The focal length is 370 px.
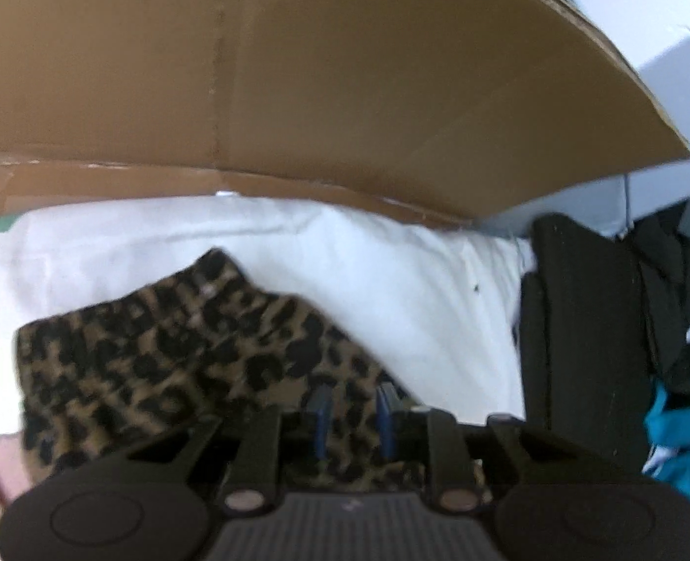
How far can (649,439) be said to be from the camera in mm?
274

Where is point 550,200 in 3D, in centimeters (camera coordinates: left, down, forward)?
(-17.1, -6.8, 26.6)

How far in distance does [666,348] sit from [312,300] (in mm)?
383

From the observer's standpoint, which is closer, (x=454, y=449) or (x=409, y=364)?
(x=454, y=449)

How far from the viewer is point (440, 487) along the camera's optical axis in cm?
5.7

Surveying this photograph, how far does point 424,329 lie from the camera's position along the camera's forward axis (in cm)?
23.7

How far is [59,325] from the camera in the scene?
134mm

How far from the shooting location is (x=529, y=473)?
0.058 m

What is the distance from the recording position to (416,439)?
0.300 ft

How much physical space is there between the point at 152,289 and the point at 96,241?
60 mm

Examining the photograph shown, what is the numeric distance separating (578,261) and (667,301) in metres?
0.166

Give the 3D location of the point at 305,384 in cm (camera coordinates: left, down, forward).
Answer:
(2.2, 5.7, 19.4)

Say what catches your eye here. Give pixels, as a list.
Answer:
- brown cardboard sheet [307,83]

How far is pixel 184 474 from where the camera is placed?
0.060 metres

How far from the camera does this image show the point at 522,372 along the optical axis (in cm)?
25.4

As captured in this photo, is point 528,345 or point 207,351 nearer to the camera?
point 207,351

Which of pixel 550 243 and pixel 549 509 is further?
pixel 550 243

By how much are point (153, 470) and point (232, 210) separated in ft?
0.588
